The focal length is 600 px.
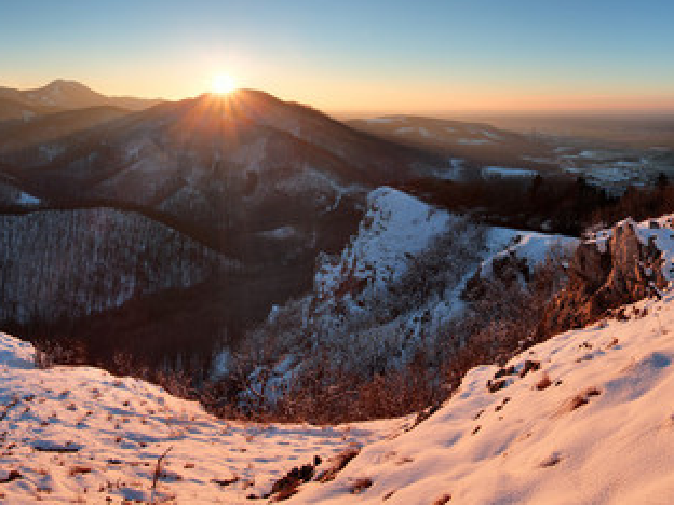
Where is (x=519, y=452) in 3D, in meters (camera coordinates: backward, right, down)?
(-5.69, 1.51, 1.75)

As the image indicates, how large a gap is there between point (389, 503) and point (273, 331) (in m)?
42.9

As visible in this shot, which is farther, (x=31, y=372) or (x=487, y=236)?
(x=487, y=236)

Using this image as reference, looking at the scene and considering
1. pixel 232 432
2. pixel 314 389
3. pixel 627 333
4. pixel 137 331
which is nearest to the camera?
pixel 627 333

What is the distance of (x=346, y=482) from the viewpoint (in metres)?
6.67

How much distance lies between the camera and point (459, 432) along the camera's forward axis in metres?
7.47

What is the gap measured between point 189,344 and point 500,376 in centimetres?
6086

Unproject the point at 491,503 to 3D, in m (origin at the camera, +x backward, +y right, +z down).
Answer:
(-4.81, 1.08, 1.88)

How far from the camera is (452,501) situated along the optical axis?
5.15 m

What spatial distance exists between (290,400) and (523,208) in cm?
2621

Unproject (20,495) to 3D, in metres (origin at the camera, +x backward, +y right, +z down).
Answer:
(-6.07, -3.52, 2.71)

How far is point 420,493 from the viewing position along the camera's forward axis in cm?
560

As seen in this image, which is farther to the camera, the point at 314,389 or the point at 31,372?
the point at 314,389

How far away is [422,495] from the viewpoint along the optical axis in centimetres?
553

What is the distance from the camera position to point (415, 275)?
130 feet

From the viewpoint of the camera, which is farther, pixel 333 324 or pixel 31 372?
pixel 333 324

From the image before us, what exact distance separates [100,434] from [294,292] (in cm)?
6041

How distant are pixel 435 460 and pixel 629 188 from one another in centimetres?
3300

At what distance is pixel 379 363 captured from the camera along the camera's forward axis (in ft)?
102

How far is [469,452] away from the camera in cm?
639

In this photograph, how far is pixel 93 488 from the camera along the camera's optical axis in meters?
7.25

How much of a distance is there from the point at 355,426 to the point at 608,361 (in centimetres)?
584

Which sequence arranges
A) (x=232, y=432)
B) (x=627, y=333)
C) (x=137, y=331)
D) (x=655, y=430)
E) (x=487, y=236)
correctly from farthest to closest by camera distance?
(x=137, y=331)
(x=487, y=236)
(x=232, y=432)
(x=627, y=333)
(x=655, y=430)
